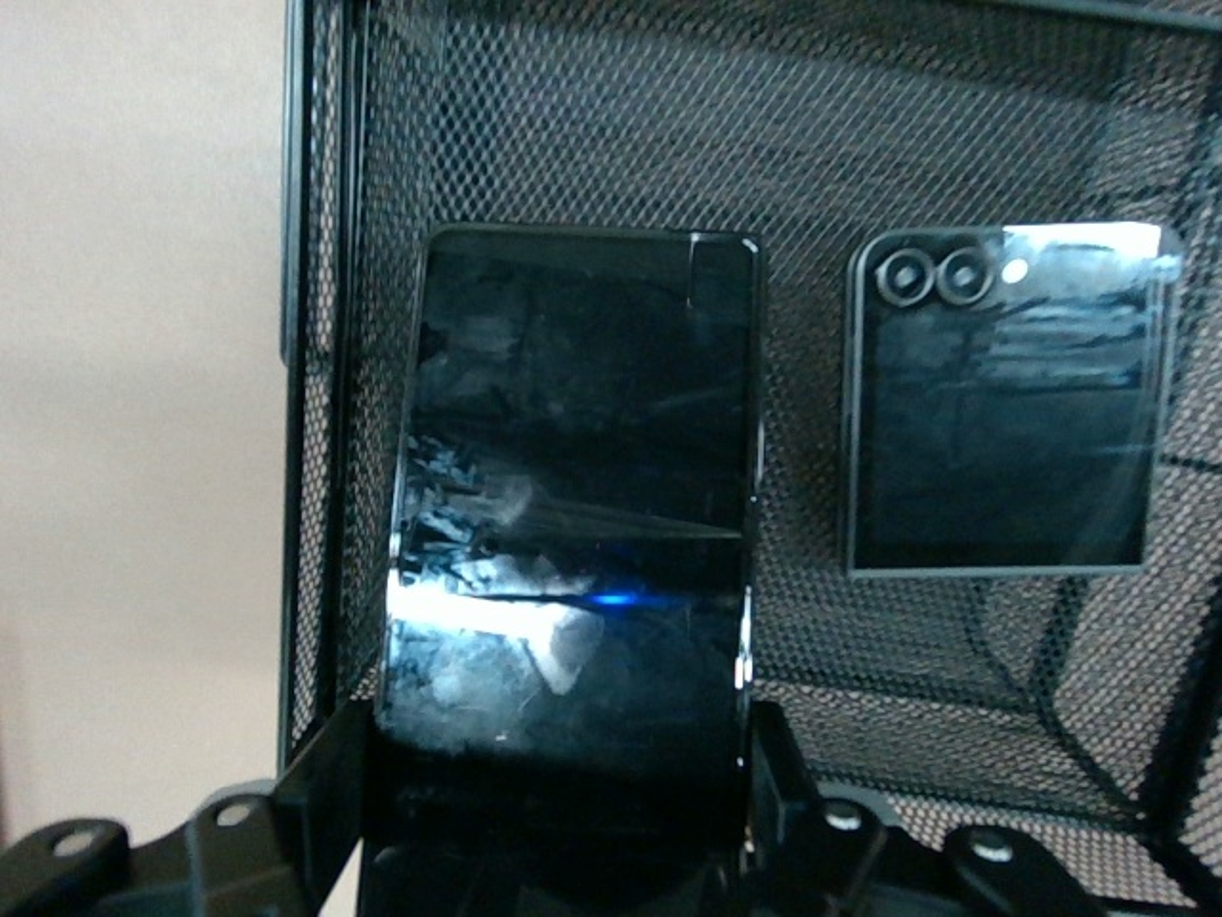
the small squarish black phone how wide
Answer in cm. -> 7.3
Please tell me whether the small squarish black phone or the slab is farther from the camera. -> small squarish black phone
